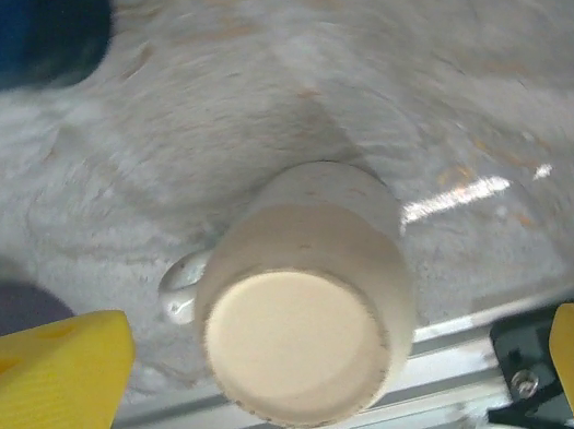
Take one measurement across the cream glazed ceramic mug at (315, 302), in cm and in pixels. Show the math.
Actual span ≈ 8.2 cm
Edges: (241, 216), (387, 384)
Apparent span = √((387 − 241)² + (384 − 216)²) = 223 px
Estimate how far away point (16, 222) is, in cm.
25.5
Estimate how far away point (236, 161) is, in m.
0.231
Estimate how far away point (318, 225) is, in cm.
15.3
